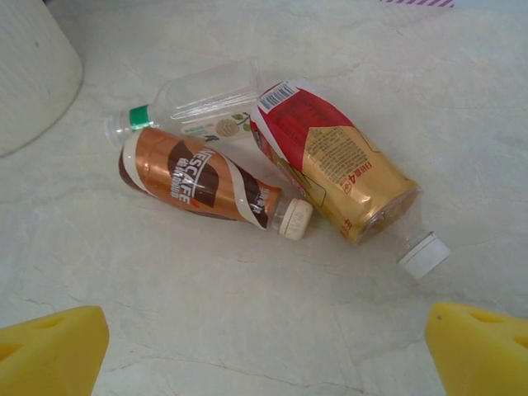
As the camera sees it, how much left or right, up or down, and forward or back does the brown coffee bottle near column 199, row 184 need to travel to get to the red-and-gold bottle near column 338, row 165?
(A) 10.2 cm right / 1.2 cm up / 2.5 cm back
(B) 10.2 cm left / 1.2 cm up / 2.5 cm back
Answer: A
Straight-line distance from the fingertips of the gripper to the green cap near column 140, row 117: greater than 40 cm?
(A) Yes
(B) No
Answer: B
